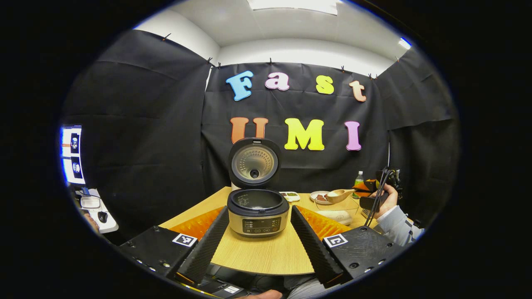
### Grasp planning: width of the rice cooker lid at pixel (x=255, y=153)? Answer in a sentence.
I'd estimate 21.5 centimetres.

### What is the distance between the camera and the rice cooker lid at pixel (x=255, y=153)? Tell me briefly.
Roughly 55.4 centimetres from the viewpoint.

